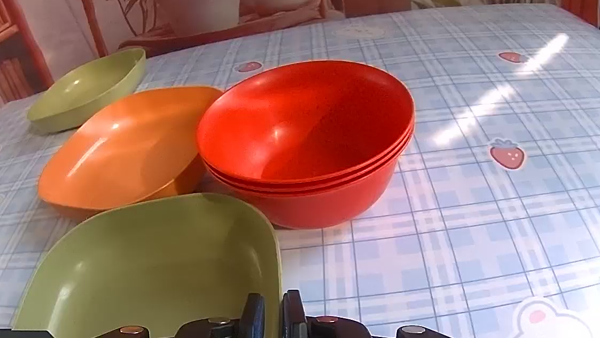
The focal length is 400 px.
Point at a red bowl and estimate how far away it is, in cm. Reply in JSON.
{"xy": [306, 122], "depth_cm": 26.1}
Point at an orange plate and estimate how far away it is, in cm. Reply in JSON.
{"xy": [134, 151], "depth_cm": 33.1}
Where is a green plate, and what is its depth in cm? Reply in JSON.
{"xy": [93, 85], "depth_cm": 47.4}
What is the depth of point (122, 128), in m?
0.345
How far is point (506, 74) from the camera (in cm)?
30.2
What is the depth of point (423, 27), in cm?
40.2
